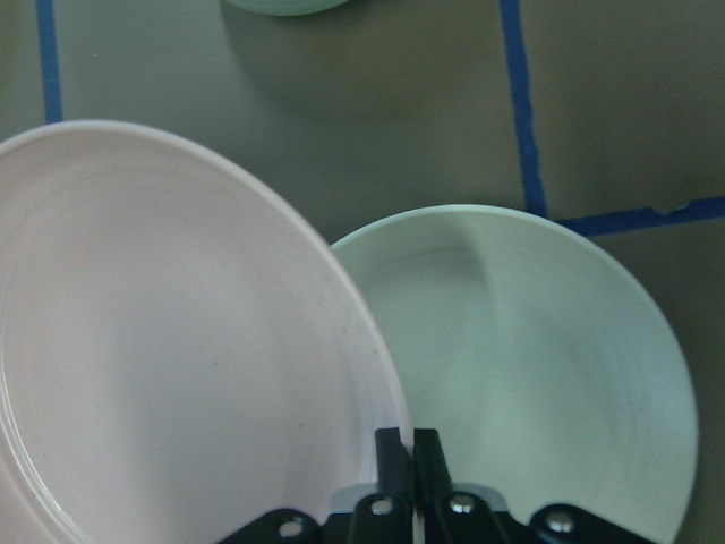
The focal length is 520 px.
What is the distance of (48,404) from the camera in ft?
0.666

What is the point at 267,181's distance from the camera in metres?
0.268

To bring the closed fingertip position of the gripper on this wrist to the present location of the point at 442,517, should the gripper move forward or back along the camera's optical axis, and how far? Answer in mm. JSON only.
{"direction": "back", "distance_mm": 51}

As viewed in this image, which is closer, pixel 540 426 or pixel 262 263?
pixel 262 263

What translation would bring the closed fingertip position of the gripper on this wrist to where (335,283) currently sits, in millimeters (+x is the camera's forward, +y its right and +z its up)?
(2, -22, 54)

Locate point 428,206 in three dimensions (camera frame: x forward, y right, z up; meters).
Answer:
(0.260, 0.030, 0.032)

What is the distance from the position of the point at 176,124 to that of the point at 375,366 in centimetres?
18.5

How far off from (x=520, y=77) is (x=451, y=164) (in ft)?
0.180

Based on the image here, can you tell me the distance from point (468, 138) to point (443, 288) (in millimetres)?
76

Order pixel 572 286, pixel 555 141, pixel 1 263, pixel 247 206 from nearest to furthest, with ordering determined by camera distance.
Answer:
pixel 247 206 < pixel 1 263 < pixel 572 286 < pixel 555 141

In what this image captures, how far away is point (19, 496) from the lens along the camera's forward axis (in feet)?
0.677

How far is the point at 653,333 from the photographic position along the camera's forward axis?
23.5 cm

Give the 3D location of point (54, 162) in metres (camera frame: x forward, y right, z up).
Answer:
(0.173, -0.104, 0.036)

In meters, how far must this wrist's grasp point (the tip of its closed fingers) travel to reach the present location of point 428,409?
0.089

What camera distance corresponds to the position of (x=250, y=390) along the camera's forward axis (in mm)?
186

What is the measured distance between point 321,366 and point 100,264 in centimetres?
9.1

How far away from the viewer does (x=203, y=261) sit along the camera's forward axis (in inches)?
7.20

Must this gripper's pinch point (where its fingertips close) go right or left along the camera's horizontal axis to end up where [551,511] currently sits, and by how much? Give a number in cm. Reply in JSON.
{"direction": "right", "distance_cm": 2.6}

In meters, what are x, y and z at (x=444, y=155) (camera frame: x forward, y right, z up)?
(0.261, 0.038, 0.057)

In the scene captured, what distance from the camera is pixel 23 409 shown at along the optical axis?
20.3 cm

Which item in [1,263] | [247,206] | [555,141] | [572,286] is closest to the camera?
[247,206]

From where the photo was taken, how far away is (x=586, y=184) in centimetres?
25.4

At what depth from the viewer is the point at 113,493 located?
0.202 meters

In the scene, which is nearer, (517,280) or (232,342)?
(232,342)

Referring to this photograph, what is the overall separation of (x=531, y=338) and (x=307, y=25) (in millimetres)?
192

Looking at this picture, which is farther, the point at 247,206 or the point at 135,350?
the point at 135,350

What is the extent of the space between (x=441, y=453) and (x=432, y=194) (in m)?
0.148
